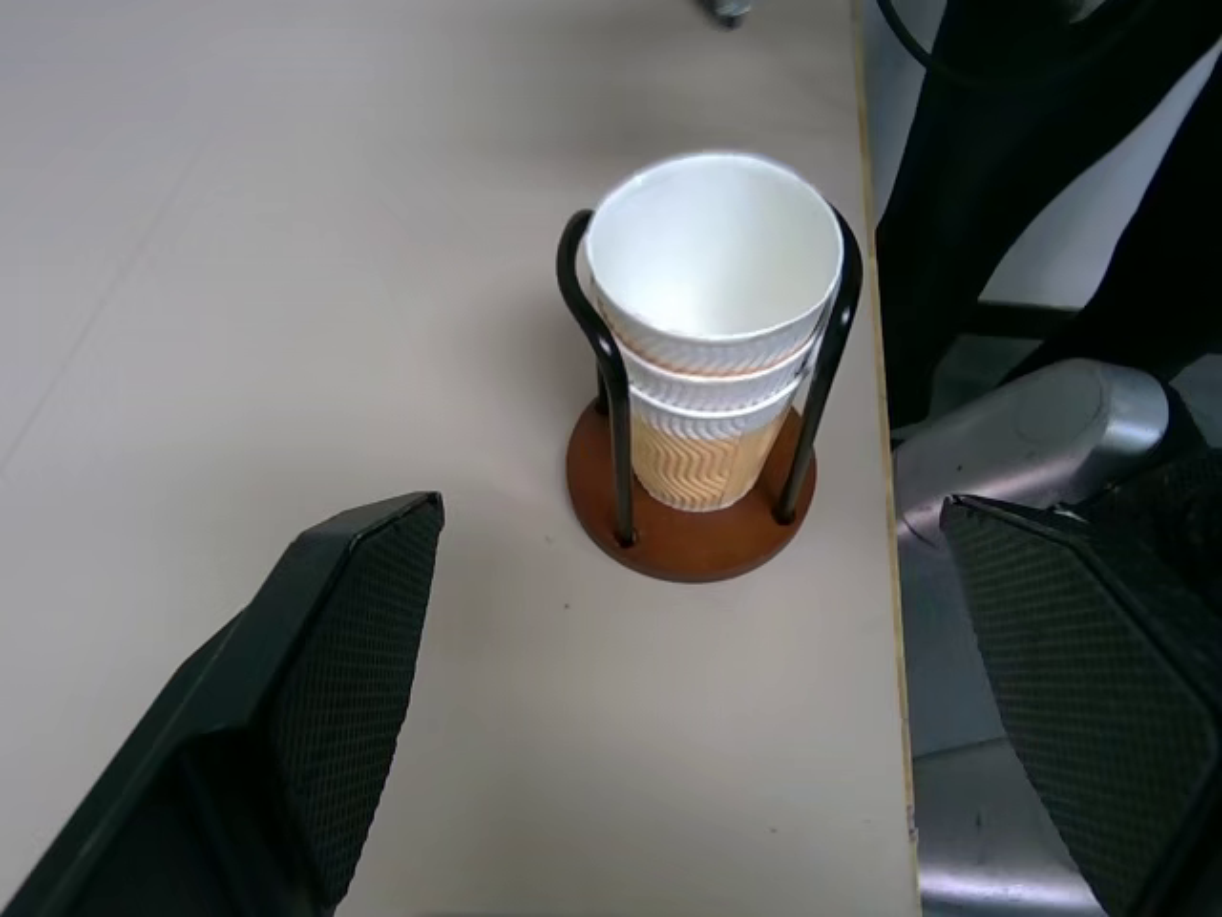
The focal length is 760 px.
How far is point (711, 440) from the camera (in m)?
0.25
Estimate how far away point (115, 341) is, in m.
0.39
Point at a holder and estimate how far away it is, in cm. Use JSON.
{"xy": [663, 543], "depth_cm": 30.2}
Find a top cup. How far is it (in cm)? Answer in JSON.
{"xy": [715, 249], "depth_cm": 23.9}
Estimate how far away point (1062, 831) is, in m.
0.08
